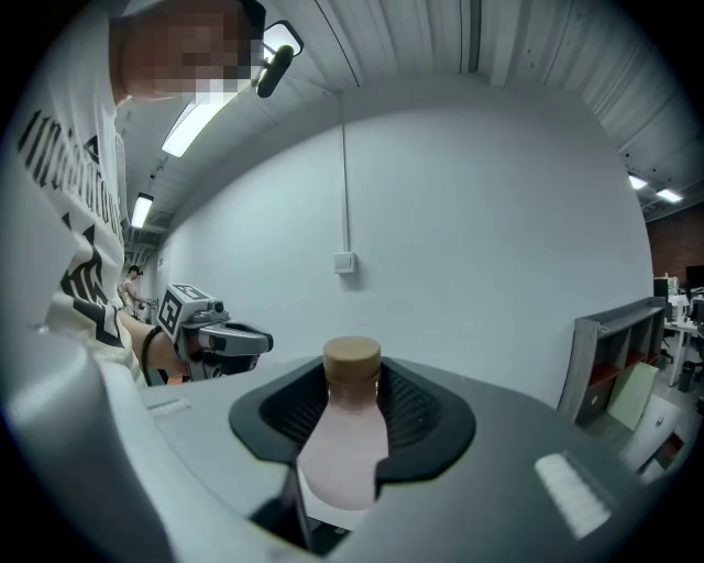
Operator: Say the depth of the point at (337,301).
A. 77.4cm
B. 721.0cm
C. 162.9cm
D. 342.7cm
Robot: A
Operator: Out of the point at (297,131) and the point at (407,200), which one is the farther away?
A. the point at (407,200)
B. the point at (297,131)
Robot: B
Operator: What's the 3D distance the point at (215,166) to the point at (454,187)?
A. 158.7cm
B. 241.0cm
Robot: B
